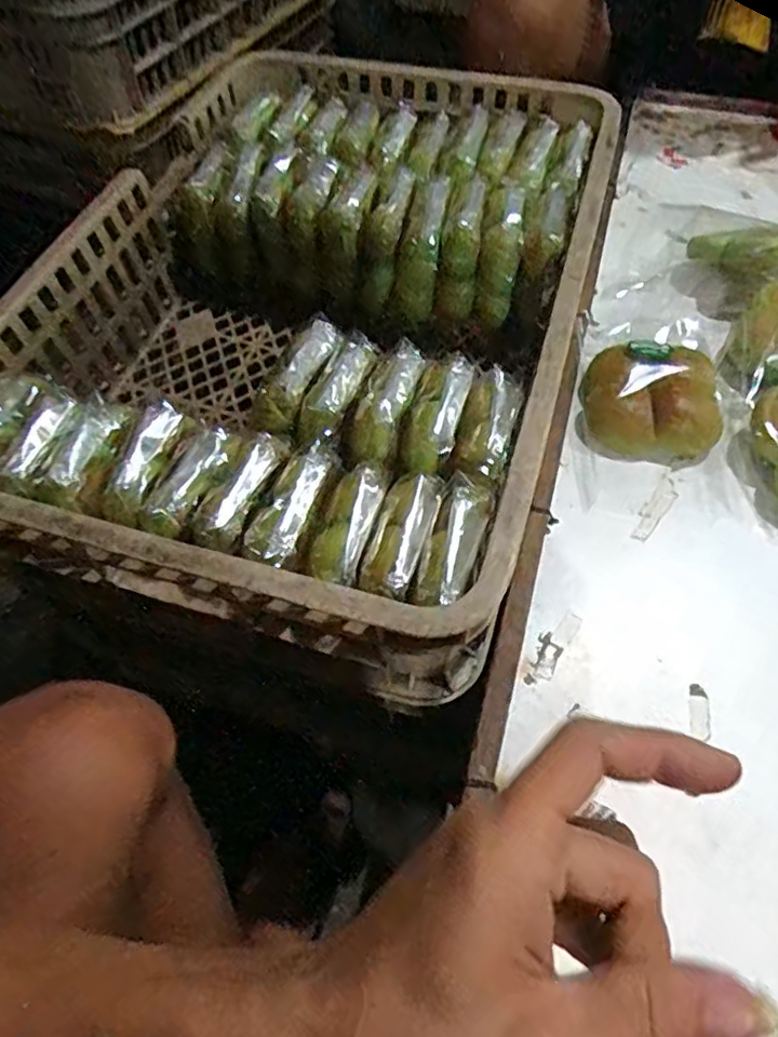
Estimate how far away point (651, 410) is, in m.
0.53
